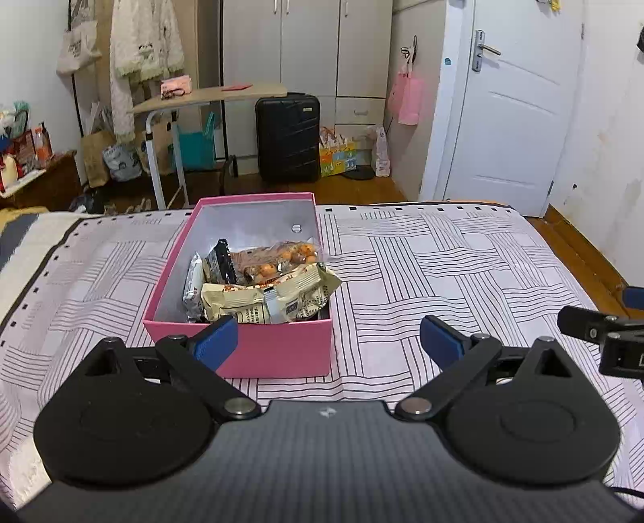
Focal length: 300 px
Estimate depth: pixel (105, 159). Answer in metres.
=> 1.30
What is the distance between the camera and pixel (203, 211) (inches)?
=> 19
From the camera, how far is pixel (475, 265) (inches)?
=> 20
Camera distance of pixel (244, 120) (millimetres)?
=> 1631
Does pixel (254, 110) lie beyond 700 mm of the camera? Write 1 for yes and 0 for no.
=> 1
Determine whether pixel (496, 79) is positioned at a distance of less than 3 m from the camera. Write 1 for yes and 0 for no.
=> 1
